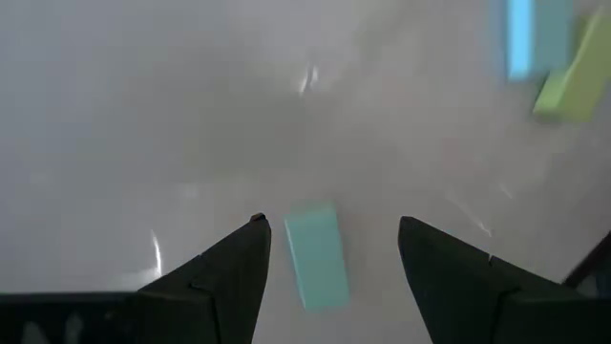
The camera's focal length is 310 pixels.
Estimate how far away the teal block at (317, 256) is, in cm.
19.8
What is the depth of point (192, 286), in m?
0.060
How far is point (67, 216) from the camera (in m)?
0.161
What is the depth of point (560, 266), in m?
0.262
